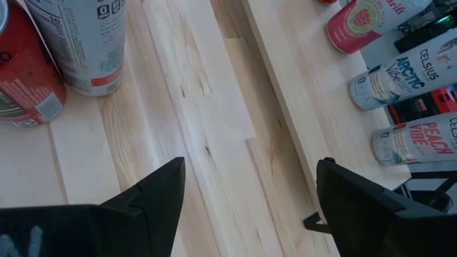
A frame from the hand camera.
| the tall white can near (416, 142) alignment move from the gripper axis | Right by 21.9 centimetres and down by 5.8 centimetres |
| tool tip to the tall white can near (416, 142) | 28.1 centimetres |
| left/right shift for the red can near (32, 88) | Left by 15.1 centimetres |
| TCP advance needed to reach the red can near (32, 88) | 6.2 centimetres |
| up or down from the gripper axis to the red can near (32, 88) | Up |
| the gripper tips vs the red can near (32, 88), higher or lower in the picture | Lower |
